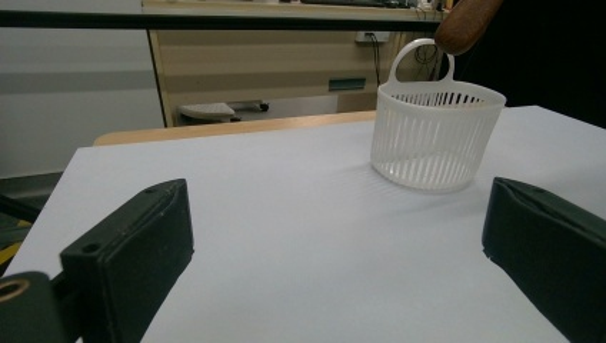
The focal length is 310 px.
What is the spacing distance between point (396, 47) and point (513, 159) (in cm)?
135.7

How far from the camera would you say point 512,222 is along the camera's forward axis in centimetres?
7.8

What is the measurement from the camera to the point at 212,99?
1.429 meters

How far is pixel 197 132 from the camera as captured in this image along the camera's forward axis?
0.502 m

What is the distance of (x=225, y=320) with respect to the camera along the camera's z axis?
0.194 m

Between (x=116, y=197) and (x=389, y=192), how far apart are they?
273 mm

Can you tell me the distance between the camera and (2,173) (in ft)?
3.987

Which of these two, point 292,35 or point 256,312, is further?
point 292,35

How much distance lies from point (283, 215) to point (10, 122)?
4.533 ft

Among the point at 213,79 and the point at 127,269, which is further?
the point at 213,79

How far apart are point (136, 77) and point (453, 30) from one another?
4.240 feet

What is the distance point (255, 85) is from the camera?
146.3 centimetres

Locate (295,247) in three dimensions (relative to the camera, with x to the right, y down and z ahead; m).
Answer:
(-0.007, 0.062, 0.251)

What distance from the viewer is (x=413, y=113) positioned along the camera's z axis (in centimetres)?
29.4

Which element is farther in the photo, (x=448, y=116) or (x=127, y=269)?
(x=448, y=116)

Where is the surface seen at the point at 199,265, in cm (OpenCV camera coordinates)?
(-7.8, 7.0, 23.1)

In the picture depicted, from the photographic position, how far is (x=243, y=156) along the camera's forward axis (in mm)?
382
